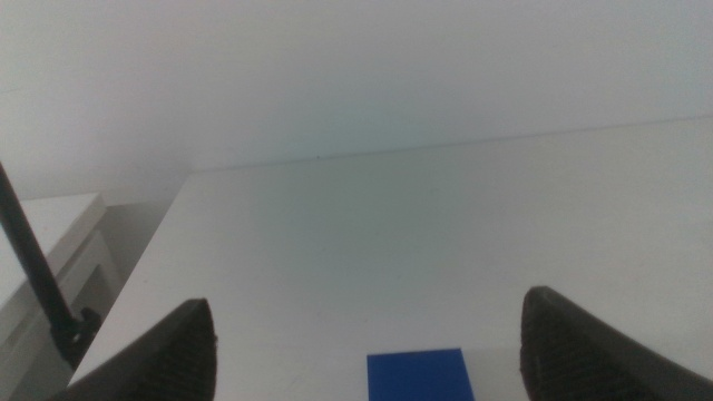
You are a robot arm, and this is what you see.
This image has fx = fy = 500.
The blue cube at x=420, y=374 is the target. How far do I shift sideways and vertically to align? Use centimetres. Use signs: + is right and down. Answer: (2.9, 10.3)
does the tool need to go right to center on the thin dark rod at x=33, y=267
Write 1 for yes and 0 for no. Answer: 0
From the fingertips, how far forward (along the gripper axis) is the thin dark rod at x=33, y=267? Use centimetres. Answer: 29.9
